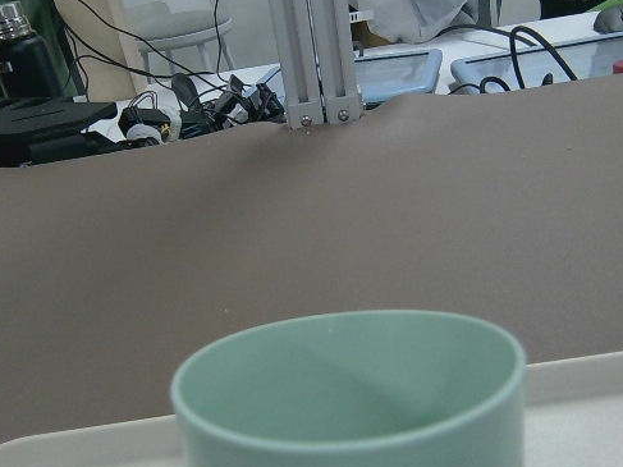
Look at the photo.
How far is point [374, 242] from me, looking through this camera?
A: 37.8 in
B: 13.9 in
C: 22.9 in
B
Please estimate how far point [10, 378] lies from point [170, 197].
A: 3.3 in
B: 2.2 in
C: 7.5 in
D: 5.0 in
C
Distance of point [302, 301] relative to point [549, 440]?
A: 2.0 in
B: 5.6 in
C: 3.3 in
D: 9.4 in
B
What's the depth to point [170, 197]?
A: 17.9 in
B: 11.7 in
A
